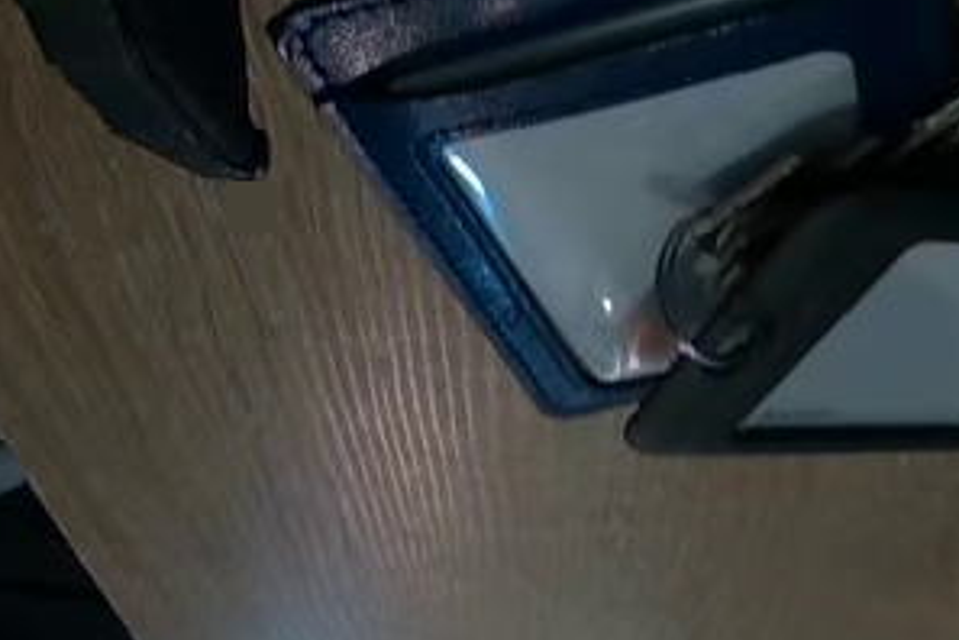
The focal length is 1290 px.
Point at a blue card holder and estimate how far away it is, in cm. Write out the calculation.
Position in the image: (553, 105)
Edges: (408, 217), (944, 83)
Apparent size = √((944 − 408)² + (217 − 83)²) = 552 px
Actual size ≈ 6.2 cm
Depth = focal length × actual size / apparent size = 1290 × 6.2 / 552 = 14.5 cm
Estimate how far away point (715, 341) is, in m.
0.170
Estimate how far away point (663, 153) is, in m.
0.146
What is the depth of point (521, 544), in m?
0.259
